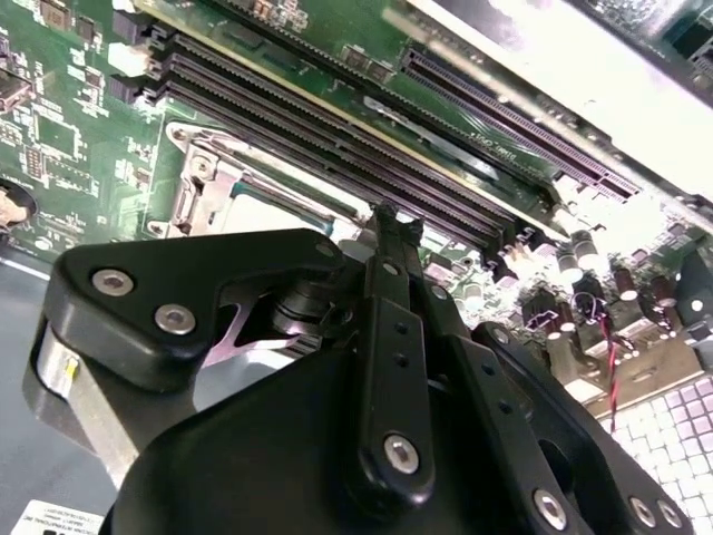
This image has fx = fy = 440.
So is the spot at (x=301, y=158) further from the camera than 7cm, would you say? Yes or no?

Yes.

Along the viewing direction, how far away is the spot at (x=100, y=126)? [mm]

167mm.

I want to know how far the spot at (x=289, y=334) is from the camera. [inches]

4.2in.

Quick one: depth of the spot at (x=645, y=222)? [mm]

163mm.

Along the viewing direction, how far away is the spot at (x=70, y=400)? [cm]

7.6cm.

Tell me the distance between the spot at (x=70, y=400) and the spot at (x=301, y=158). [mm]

108mm.

